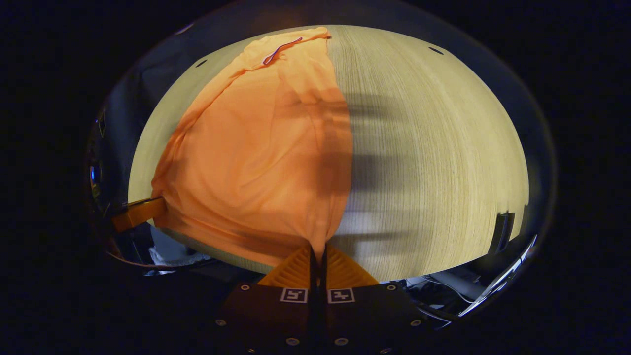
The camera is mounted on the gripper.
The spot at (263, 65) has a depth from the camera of 18.6 cm.
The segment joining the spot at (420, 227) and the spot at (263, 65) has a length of 34.0 cm.
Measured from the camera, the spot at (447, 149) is 13.8 cm away.
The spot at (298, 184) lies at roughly 14.5 cm from the camera.
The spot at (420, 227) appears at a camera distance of 12.9 cm.
